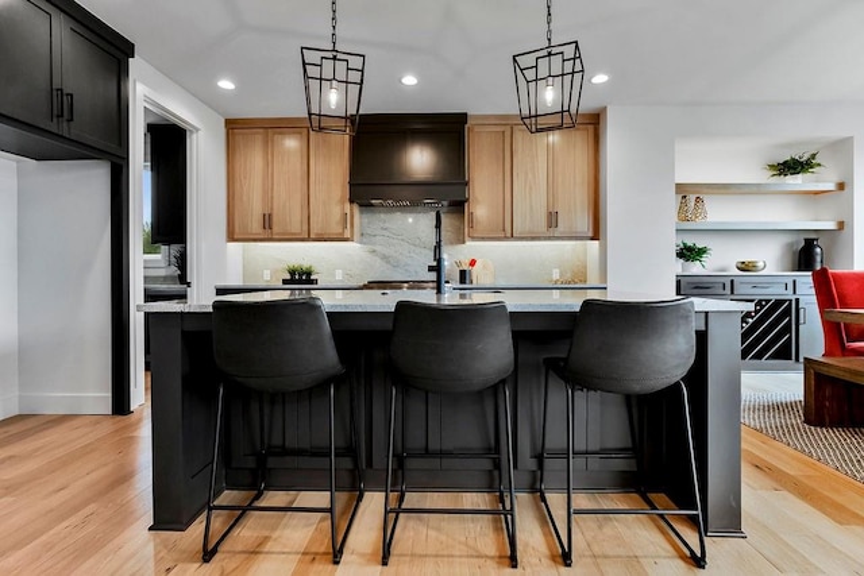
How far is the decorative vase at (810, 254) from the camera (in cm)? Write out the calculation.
Opposite edges: (810, 237), (810, 271)
Physical size: about 34.2 cm
Apparent size = 271 - 237 = 34 px
Focal length: about 490 px
Distance from the camera = focal length * physical size / apparent size = 490 * 34.2 / 34 = 492.9 cm
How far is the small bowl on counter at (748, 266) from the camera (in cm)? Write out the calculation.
Opposite edges: (735, 266), (766, 266)
Physical size: about 30.8 cm
Apparent size = 766 - 735 = 31 px
Distance from the camera = focal length * physical size / apparent size = 490 * 30.8 / 31 = 486.8 cm
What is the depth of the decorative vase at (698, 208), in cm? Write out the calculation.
Opposite edges: (699, 195), (699, 221)
Physical size: about 27.1 cm
Apparent size = 221 - 195 = 26 px
Distance from the camera = focal length * physical size / apparent size = 490 * 27.1 / 26 = 510.7 cm
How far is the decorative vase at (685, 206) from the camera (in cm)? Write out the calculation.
Opposite edges: (685, 194), (684, 222)
Physical size: about 28.2 cm
Apparent size = sqrt((685 - 684)^2 + (222 - 194)^2) = 28 px
Distance from the camera = focal length * physical size / apparent size = 490 * 28.2 / 28 = 493.5 cm
